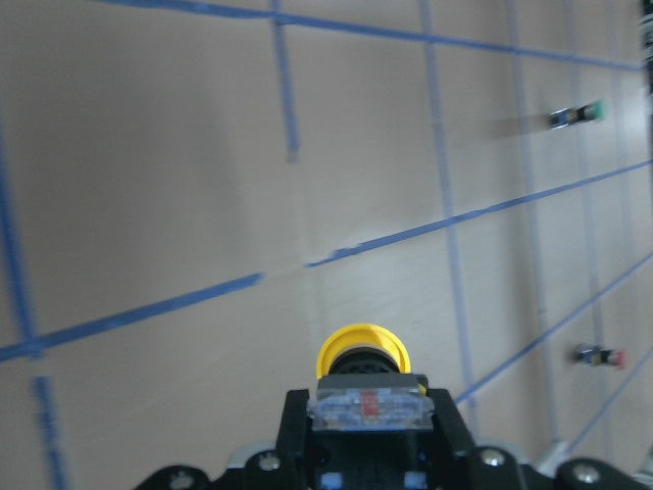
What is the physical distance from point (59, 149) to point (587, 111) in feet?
2.43

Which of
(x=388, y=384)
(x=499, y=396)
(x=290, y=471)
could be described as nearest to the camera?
(x=290, y=471)

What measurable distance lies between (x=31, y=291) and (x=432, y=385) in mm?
395

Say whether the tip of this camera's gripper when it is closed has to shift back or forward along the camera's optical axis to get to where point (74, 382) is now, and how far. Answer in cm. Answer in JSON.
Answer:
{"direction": "forward", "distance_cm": 15.0}

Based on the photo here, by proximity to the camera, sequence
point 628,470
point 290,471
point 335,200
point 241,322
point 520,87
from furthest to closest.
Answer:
1. point 628,470
2. point 520,87
3. point 335,200
4. point 241,322
5. point 290,471

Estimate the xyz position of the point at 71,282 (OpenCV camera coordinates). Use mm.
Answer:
(-170, 23, 312)

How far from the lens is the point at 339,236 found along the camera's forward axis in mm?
449

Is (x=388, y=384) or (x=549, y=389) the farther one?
(x=549, y=389)

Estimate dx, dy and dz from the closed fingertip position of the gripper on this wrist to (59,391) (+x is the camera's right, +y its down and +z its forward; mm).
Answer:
(-187, 36, 145)

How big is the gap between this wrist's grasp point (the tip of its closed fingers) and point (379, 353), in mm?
31

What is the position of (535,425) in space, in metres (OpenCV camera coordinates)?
(0.277, 0.240, 0.637)

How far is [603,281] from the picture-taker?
30.60 inches

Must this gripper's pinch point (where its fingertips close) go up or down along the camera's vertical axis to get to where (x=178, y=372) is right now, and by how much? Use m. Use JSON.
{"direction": "down", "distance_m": 0.036}

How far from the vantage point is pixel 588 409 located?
72.7cm

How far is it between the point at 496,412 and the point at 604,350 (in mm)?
288

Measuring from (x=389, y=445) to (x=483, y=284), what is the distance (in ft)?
1.57

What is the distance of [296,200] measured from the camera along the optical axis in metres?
0.42

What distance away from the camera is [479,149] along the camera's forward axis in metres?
0.59

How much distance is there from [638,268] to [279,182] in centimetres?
75.9

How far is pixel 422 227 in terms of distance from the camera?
52.1 centimetres

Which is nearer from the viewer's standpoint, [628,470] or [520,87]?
[520,87]

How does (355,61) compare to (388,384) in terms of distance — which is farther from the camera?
(355,61)

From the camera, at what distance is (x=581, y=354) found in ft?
2.35

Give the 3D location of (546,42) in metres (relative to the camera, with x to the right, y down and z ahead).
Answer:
(0.320, -0.302, 0.696)

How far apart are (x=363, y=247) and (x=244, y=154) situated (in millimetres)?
151

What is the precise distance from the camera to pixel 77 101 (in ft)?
1.04

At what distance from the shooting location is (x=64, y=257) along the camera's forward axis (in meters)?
0.31
